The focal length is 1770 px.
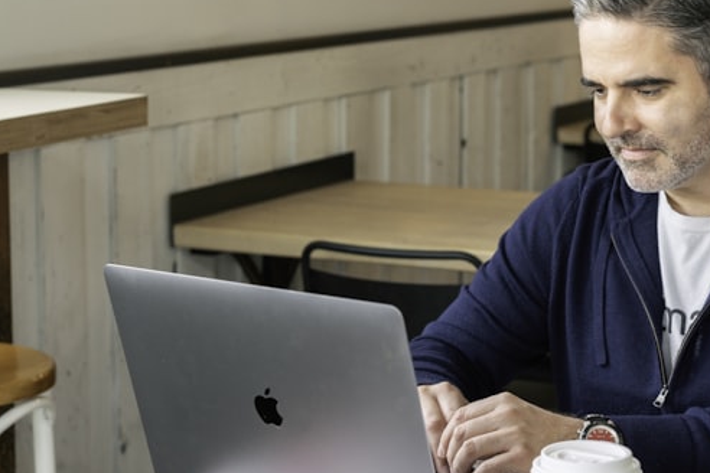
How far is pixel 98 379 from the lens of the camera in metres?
3.57

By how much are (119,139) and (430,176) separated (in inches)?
56.1

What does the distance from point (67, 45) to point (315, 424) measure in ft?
6.35

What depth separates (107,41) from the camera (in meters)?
3.58

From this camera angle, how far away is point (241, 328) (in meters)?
1.69

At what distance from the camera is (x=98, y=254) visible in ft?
11.5

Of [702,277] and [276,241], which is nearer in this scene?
[702,277]

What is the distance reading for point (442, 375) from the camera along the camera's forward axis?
2179mm

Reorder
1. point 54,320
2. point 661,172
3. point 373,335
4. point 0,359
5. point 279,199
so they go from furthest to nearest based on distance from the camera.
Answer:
point 279,199
point 54,320
point 0,359
point 661,172
point 373,335

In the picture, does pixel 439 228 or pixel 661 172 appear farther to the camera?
pixel 439 228

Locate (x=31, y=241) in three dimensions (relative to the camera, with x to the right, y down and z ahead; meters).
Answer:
(-0.60, 0.01, 3.33)

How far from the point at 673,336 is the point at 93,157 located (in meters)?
1.66

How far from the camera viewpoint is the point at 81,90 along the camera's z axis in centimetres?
343

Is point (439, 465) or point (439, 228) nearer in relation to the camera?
point (439, 465)

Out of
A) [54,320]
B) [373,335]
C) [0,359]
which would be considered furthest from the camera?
[54,320]

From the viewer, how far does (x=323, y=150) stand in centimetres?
427

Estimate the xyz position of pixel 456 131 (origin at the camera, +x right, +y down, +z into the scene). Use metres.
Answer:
(0.28, -0.29, 4.89)

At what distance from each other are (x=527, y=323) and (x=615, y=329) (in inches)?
6.4

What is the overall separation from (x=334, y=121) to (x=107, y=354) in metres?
0.98

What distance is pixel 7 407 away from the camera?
3.09 metres

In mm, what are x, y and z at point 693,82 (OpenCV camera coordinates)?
(386, -175, 2001)

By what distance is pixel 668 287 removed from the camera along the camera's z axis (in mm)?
2108

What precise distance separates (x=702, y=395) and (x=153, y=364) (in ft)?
2.15
